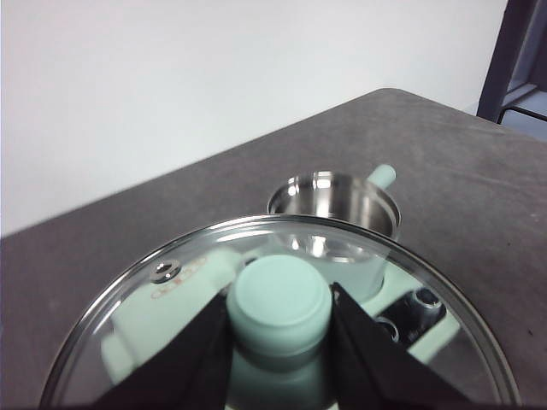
i need the depth for the lid at (170,282)
6.8 inches.
What is the direct line distance between the point at (336,377) and the lid at (170,282)?
3.6 inches.
What's the z-distance of the point at (153,157) from the camera?
29.3 inches.
Quick one: the point at (336,377) or the point at (430,142), which is farther out from the camera?
The point at (430,142).
Of the point at (523,213) and the point at (312,371), is the latter farther from the camera?
Nope.
